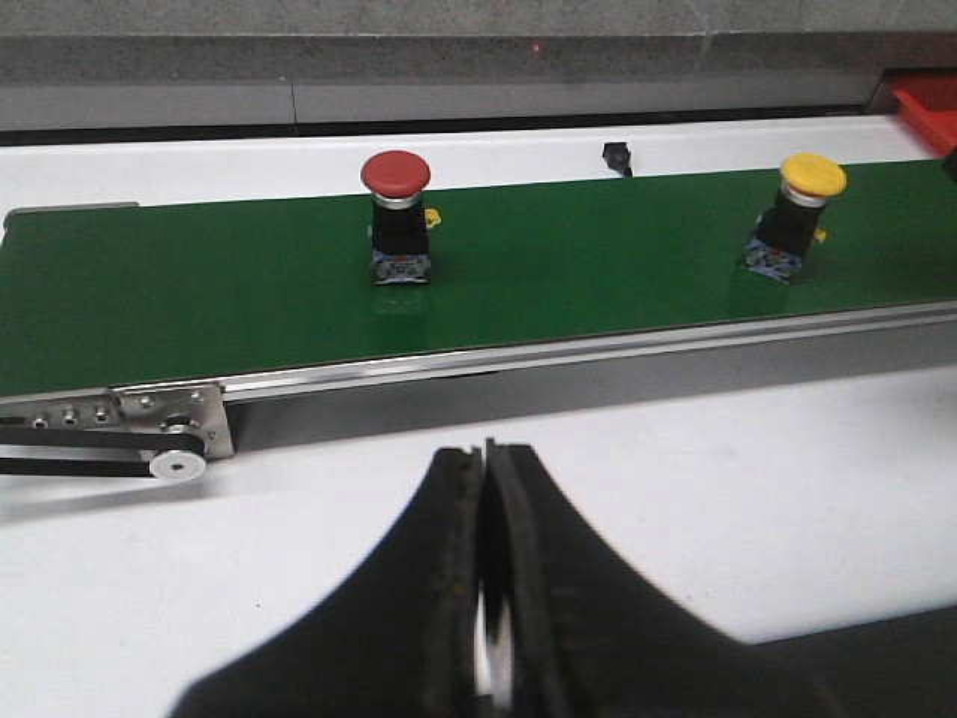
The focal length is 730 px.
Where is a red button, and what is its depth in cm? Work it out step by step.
Location: (397, 172)
Opposite edges: (361, 174), (429, 174)
Span in pixels = 429 - 361 = 68 px
Real span ≈ 3.8 cm
Depth = focal length × real span / span in pixels = 730 × 3.8 / 68 = 40.8 cm
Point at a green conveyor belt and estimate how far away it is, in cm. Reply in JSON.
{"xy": [135, 295], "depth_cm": 42.1}
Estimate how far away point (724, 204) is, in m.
0.522
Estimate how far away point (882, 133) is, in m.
0.749
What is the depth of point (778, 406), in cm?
49.0
